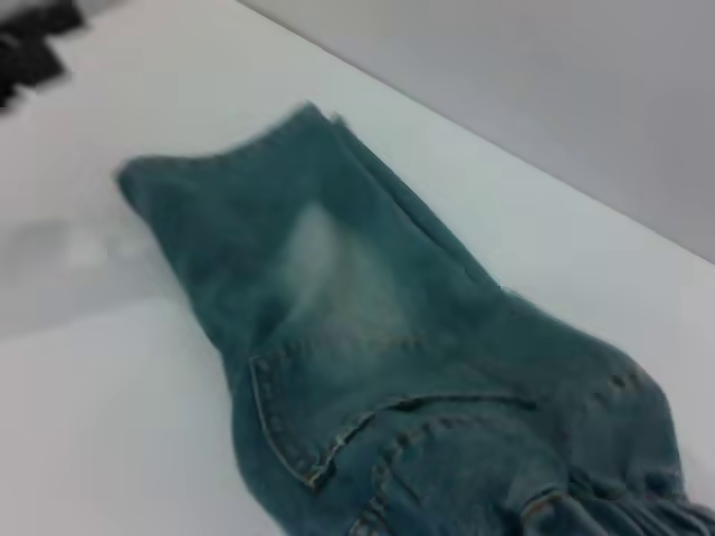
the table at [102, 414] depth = 38.8 cm
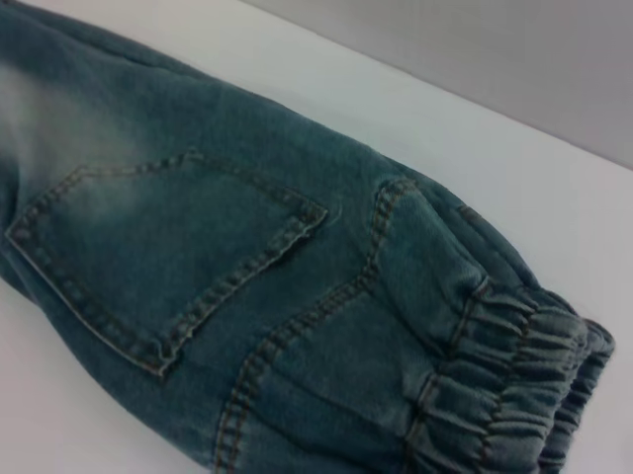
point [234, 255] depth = 29.7 cm
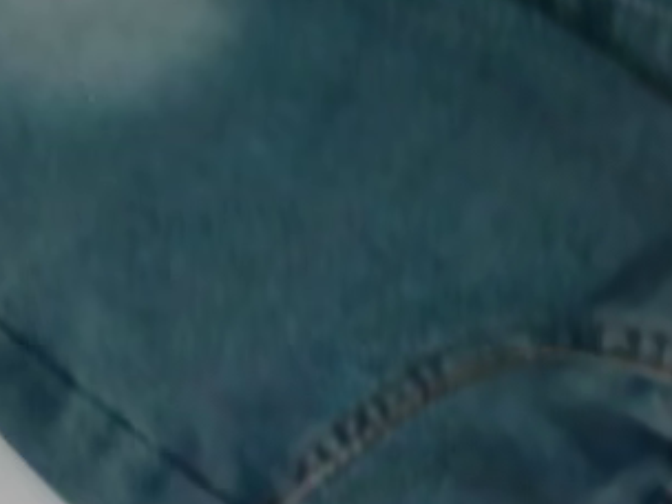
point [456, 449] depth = 30.2 cm
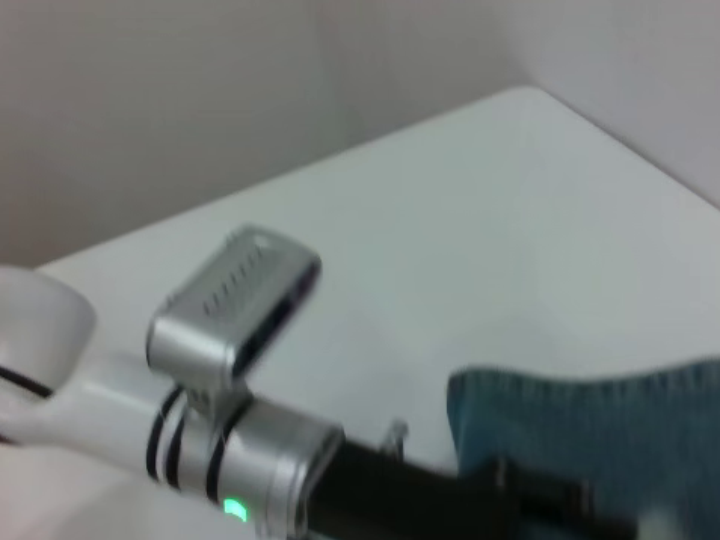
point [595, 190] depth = 75.0 cm
